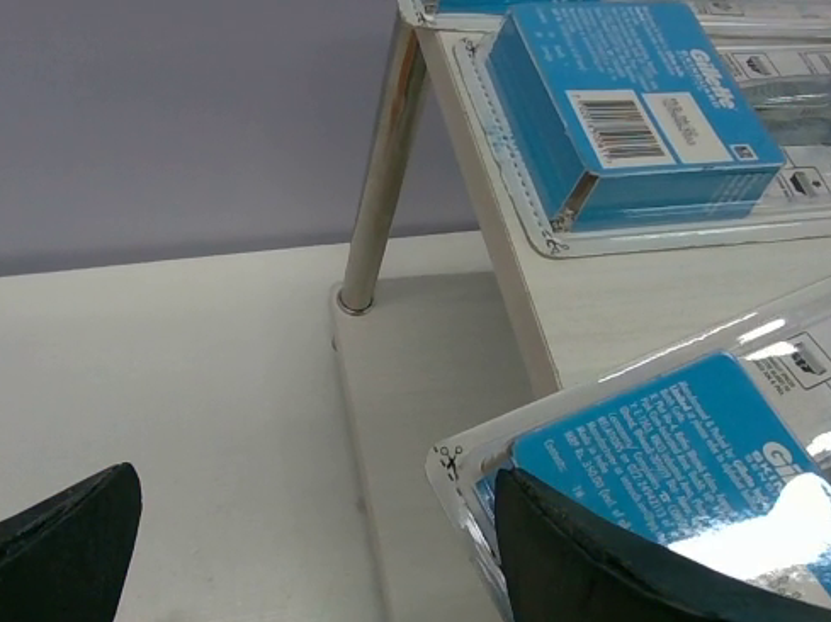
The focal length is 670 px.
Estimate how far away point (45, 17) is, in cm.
39.1
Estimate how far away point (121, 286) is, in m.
0.586
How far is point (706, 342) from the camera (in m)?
0.196
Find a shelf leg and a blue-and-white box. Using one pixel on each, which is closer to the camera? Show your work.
Shelf leg: at (407, 72), depth ≈ 33.0 cm
Blue-and-white box: at (638, 131), depth ≈ 20.2 cm
Compare the depths: 20.2 < 33.0
Closer to the camera: blue-and-white box
